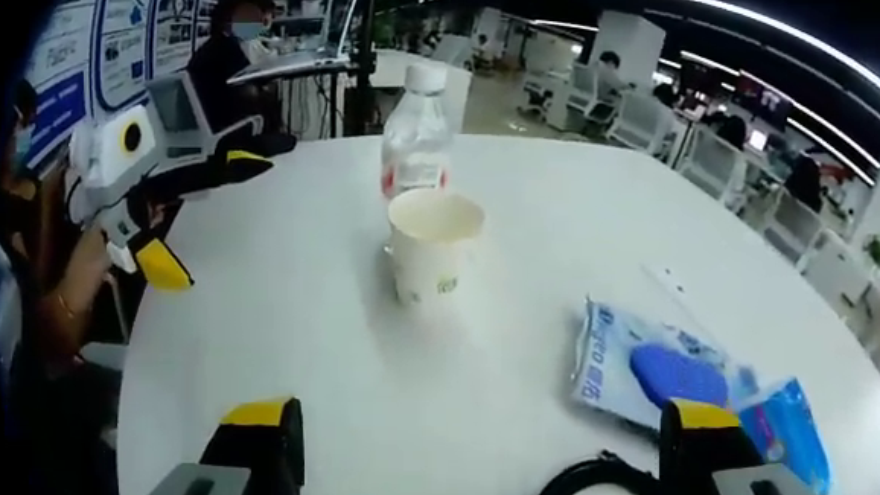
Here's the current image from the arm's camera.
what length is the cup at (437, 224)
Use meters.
0.090 meters.
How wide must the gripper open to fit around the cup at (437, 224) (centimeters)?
5.8 centimeters.
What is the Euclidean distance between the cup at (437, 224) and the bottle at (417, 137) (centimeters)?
7.3 centimeters.
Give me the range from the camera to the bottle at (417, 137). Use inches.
9.3 inches.
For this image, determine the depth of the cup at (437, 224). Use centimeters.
26.6 centimeters.
